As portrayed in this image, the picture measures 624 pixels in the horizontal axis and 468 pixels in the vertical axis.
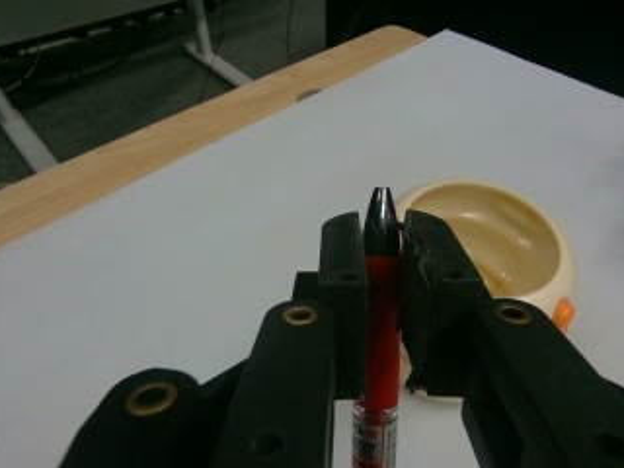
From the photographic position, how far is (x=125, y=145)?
1.478ft

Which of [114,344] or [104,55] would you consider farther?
[104,55]

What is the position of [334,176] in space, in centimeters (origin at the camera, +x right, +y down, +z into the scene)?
(2.1, -5.3, 38.8)

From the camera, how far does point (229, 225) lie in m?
0.35

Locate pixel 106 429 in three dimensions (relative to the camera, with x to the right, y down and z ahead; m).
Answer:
(-0.026, 0.025, 0.055)

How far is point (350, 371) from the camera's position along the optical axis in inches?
3.21

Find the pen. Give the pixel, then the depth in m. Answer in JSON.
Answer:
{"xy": [379, 322], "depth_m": 0.102}

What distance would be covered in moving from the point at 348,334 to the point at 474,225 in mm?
196

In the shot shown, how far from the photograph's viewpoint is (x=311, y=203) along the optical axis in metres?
0.36

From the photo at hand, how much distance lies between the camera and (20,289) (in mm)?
307

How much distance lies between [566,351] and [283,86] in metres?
0.52

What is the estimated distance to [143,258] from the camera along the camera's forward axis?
0.33 m

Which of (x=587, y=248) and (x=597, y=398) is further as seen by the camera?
(x=587, y=248)

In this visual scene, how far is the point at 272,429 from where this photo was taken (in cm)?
5.1

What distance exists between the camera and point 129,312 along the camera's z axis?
0.29 metres

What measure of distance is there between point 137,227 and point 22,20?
1.48 metres

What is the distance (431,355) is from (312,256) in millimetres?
248
